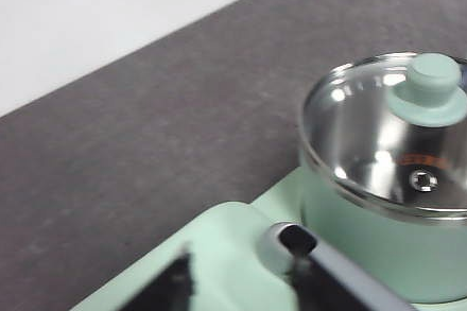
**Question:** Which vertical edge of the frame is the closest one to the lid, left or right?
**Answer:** right

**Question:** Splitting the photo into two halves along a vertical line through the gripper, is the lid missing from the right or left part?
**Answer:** left

